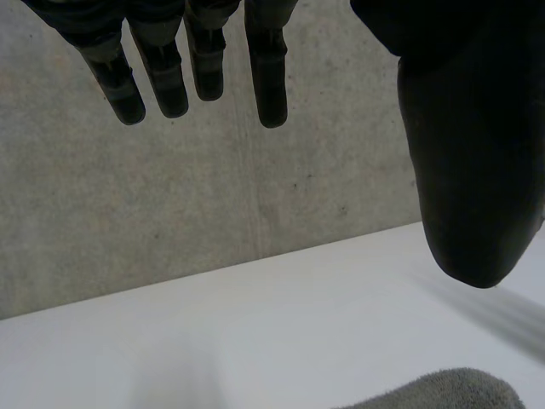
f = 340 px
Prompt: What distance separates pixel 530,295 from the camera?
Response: 19.1 inches.

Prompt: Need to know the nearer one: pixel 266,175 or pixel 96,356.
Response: Pixel 96,356.

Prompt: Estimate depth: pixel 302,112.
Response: 28.2 inches.

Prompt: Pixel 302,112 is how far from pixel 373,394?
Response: 21.5 inches.

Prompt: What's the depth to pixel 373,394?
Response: 13.7 inches.

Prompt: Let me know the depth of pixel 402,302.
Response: 20.2 inches.

